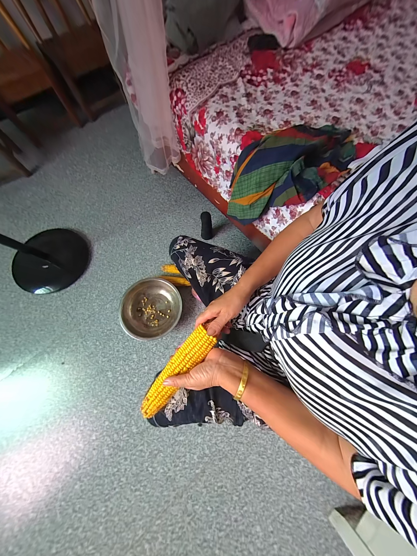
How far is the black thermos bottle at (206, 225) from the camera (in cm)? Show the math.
Edge pixels: (206, 211), (207, 240)
Real span ≈ 15.4 cm
Span in the image = √((207 - 206)² + (240 - 211)²) = 29 px
Focal length ≈ 180 px
Distance from the camera = focal length · real span / span in the image = 180 · 15.4 / 29 = 95.6 cm
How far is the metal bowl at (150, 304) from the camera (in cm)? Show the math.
Edge pixels: (151, 277), (151, 340)
Real span ≈ 30.2 cm
Span in the image = 340 - 277 = 63 px
Distance from the camera = focal length · real span / span in the image = 180 · 30.2 / 63 = 86.3 cm
